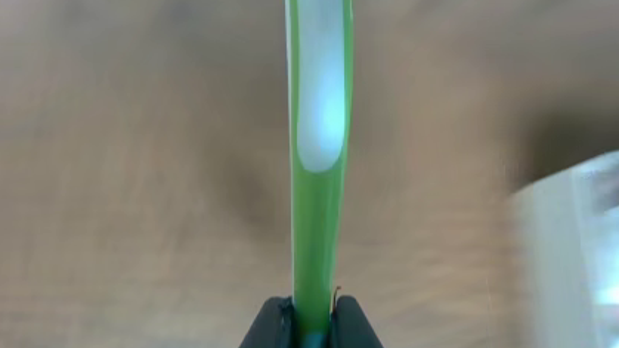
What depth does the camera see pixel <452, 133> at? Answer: 15.3 in
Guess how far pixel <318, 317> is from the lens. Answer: 3.3 in
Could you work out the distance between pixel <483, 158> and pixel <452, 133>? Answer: 1.2 in
